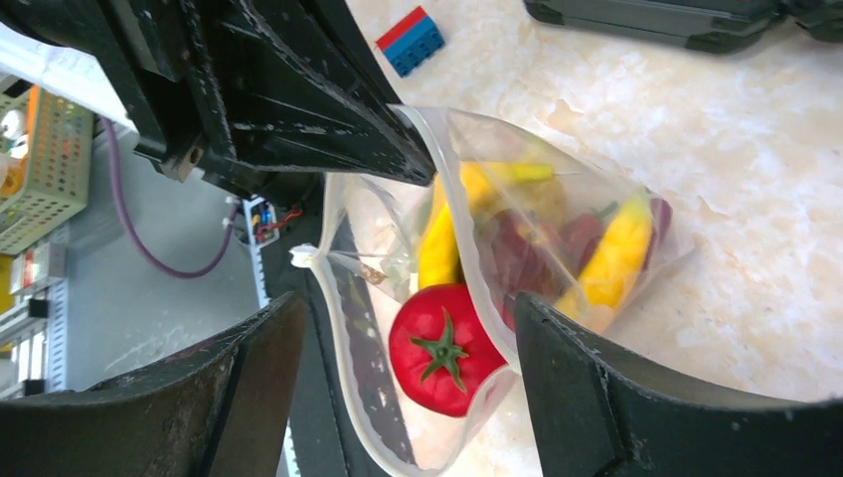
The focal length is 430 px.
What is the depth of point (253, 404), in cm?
10.0
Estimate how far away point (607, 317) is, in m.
0.273
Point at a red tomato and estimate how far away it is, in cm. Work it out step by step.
Pixel: (446, 357)
Edge pixels: (412, 296), (468, 404)
Size in pixels = √((468 − 412)² + (404 − 296)²) = 122 px
Physical size ≈ 6.9 cm
Distance from the camera = focal length × physical size / size in pixels = 430 × 6.9 / 122 = 24.3 cm
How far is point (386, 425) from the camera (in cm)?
39.6
